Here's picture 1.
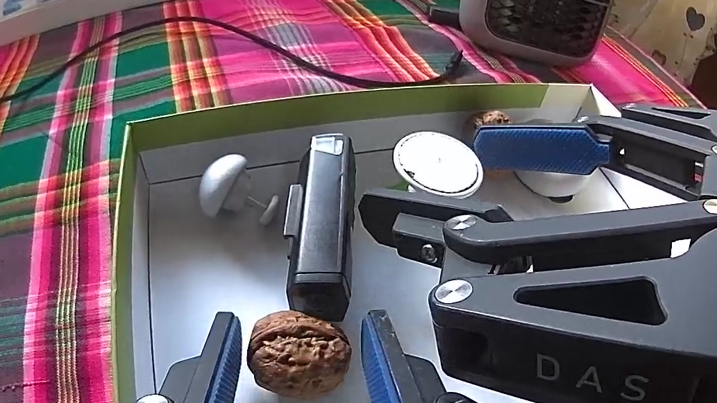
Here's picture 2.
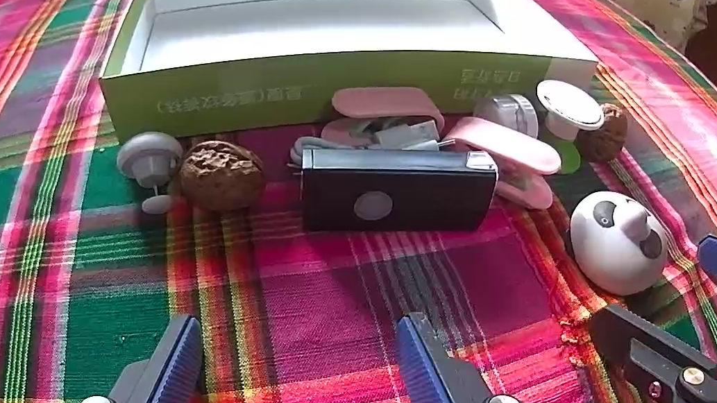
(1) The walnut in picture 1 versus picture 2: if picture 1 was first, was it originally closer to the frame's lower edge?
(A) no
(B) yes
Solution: (B)
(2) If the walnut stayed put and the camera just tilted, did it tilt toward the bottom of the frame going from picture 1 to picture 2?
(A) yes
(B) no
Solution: (A)
